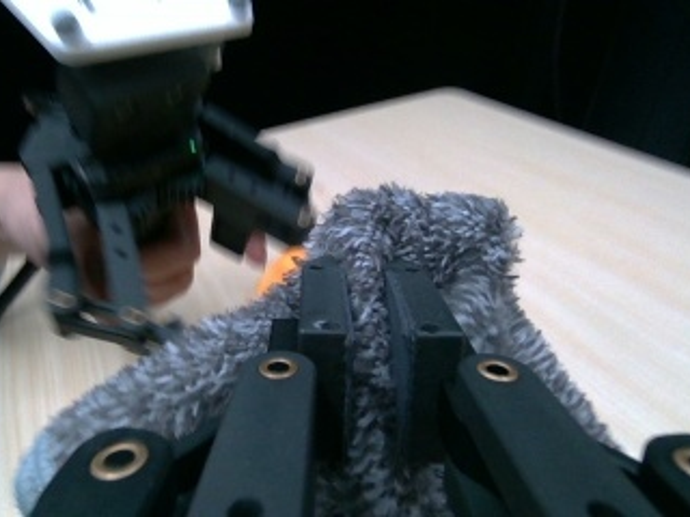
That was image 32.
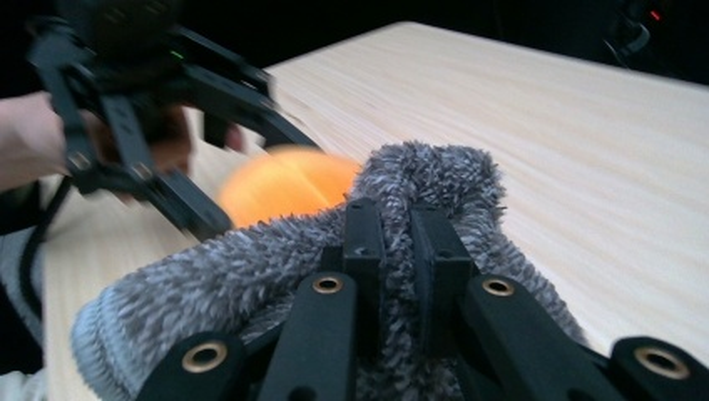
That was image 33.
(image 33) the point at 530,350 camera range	5.2cm
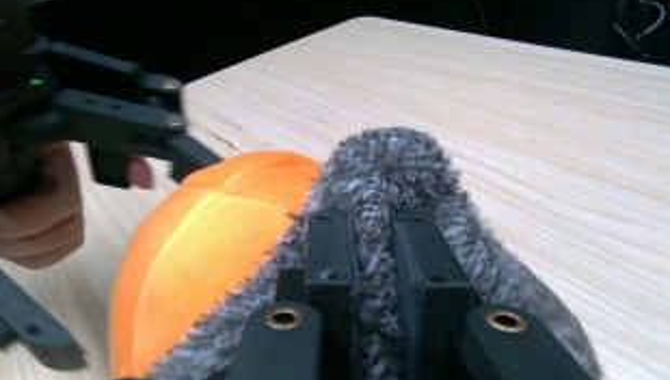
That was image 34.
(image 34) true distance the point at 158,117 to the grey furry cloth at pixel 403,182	11.7cm
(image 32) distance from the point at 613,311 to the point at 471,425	30.0cm
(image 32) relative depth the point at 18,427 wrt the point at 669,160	-126.8cm
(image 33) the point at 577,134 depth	33.8cm
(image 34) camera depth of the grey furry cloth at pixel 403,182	11.1cm
